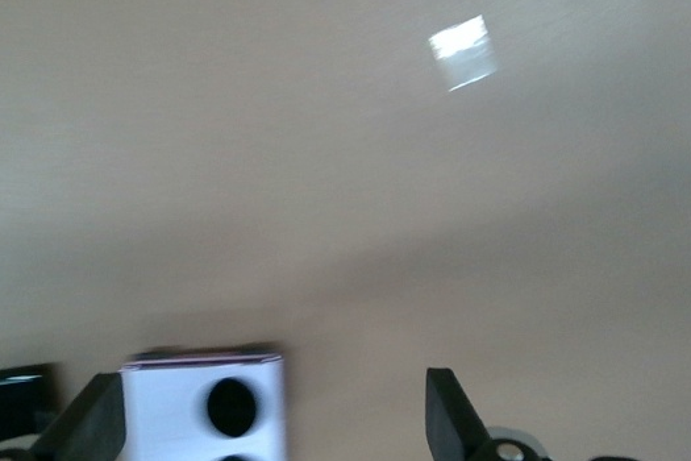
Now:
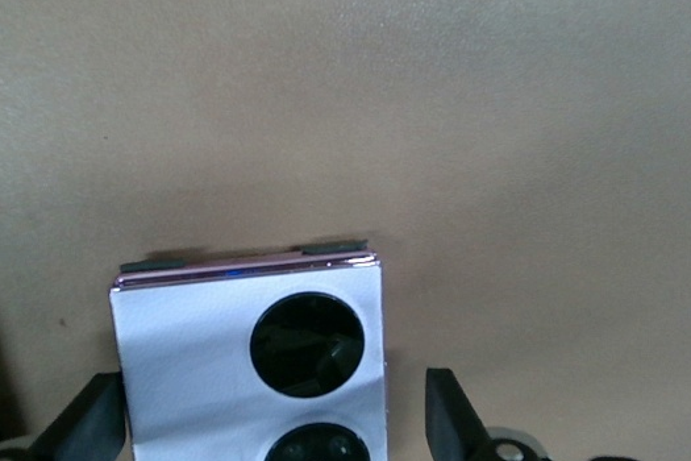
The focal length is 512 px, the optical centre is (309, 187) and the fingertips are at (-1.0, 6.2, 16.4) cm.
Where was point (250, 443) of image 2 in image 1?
out of view
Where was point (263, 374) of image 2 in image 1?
[207, 422]
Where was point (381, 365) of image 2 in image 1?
[274, 422]
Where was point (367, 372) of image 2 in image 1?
[266, 426]
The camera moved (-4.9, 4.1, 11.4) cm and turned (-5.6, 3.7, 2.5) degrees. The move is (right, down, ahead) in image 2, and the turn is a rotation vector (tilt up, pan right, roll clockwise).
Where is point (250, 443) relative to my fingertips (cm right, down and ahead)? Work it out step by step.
Match in image 1: out of view, so can't triangulate
Depth by eye ≈ 14.5 cm
Right of the camera = (x − centre x) × depth ÷ focal length = (250 − 309) × 14.5 ÷ 512 = -1.7 cm
Down from the camera = (y − centre y) × depth ÷ focal length = (443 − 187) × 14.5 ÷ 512 = 7.2 cm
From the fingertips = (right, down, depth) − fingertips = (-1.7, 7.2, 14.5) − (-1.0, 6.2, 16.4) = (-0.7, 1.0, -1.9) cm
Would the fingertips close on that exact spot? yes
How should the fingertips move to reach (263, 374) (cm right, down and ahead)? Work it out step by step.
Match in image 1: (207, 422)
Lens distortion: small
Without the rotation = (207, 422) rotated by (5.6, -3.7, -2.5) degrees = (186, 371)
Shift in x = 186 − 263 = -77 px
Pixels from centre = 186 − 309 = -123 px
Depth = (focal length × move right − pixels from centre × move ahead) ÷ shift = (512 × (-4.9) − (-123) × 11.4) ÷ (-77) = (-2508.8 − (-1402.2)) ÷ (-77) = -1106.6 ÷ (-77) = 14.4 cm
Right of the camera = (x − centre x) × depth ÷ focal length = (263 − 309) × 14.4 ÷ 512 = -1.3 cm
Down from the camera = (y − centre y) × depth ÷ focal length = (374 − 187) × 14.4 ÷ 512 = 5.3 cm
From the fingertips = (right, down, depth) − fingertips = (-1.3, 5.3, 14.4) − (-1.0, 6.2, 16.4) = (-0.3, -0.9, -2.0) cm
Would the fingertips close on that exact spot? maybe
